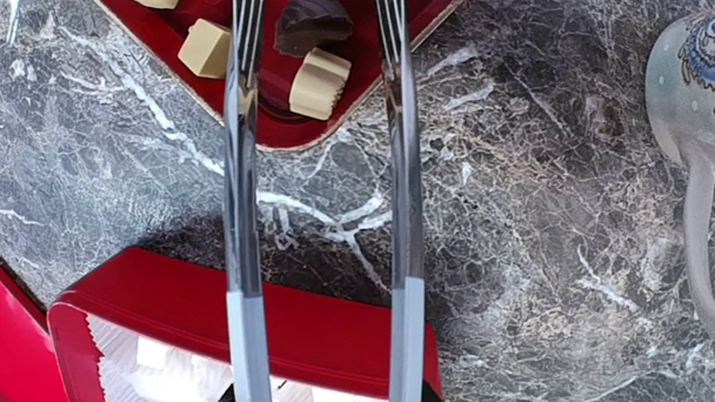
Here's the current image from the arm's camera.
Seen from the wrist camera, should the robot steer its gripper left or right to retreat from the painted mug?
left

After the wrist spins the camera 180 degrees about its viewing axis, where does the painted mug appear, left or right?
left

